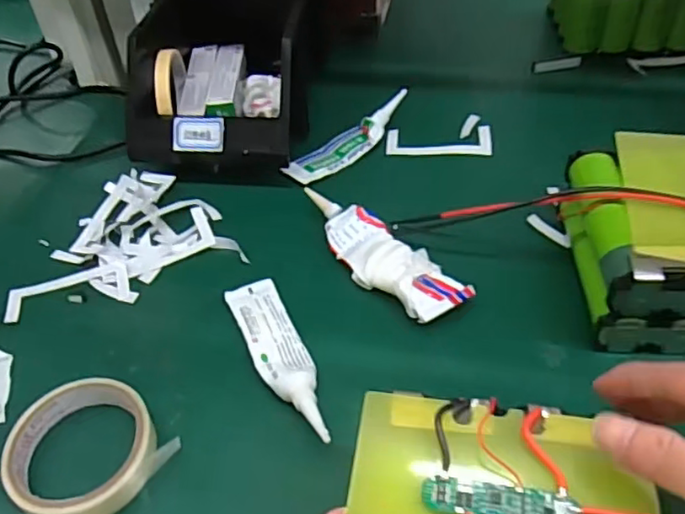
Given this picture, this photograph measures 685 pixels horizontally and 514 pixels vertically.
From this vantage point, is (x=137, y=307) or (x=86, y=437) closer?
(x=86, y=437)

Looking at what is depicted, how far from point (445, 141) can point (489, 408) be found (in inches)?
13.96

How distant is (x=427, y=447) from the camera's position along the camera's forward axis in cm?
30.6

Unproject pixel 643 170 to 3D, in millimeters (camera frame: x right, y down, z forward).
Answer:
(224, -65, 486)

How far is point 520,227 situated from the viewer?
52.0 cm

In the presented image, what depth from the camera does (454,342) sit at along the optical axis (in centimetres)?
44.7

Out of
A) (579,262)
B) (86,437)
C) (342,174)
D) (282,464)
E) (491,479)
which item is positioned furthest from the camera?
(342,174)

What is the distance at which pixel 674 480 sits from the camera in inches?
10.20

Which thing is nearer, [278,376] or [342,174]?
[278,376]

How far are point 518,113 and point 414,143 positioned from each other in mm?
117

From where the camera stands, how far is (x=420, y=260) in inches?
18.74

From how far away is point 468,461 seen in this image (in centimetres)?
30.0

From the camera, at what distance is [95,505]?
1.162ft

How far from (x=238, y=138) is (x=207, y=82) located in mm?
105

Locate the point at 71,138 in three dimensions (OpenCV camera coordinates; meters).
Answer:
(-0.300, -0.131, 0.667)

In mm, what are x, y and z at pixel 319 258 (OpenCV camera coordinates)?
(-19, 1, 503)

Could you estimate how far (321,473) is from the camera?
1.189 ft

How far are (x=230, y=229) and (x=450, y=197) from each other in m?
0.202

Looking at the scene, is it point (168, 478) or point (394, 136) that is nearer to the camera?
point (168, 478)

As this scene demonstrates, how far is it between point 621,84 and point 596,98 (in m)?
0.031

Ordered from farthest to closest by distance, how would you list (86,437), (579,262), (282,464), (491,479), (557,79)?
(557,79), (579,262), (86,437), (282,464), (491,479)

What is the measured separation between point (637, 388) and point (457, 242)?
21.1cm

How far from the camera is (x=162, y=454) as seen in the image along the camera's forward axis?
0.385 meters
